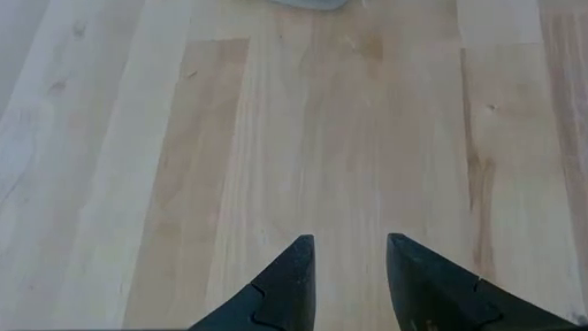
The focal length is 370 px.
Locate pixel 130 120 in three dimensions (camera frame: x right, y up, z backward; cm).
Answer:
(-11.2, 3.1, -26.3)

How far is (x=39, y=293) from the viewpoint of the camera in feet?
0.745

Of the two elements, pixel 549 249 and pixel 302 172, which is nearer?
pixel 549 249

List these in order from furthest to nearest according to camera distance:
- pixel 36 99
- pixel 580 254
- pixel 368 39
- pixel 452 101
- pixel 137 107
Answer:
pixel 36 99
pixel 137 107
pixel 368 39
pixel 452 101
pixel 580 254

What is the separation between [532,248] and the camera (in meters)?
0.175

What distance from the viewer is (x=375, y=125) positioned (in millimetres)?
220

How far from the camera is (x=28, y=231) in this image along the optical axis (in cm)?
24.6

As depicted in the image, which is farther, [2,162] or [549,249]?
[2,162]

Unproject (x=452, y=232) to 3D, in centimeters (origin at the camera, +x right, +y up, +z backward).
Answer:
(8.2, -3.5, -18.7)

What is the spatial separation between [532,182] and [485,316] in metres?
0.161

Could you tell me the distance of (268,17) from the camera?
0.271 m

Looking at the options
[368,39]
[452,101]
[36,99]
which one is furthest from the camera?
[36,99]

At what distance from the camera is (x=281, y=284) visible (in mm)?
73

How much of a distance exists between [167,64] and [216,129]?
0.071 m

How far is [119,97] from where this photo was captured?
0.274 metres

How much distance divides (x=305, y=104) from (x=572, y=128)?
151 millimetres

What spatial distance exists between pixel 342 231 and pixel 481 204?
7.5 cm

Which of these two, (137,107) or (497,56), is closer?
(497,56)

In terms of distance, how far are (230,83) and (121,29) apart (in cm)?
11.4

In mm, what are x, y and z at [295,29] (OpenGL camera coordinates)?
(1, 94, -262)

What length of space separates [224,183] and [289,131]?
0.050 metres

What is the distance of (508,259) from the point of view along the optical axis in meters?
0.176

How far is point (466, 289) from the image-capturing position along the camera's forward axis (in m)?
0.068
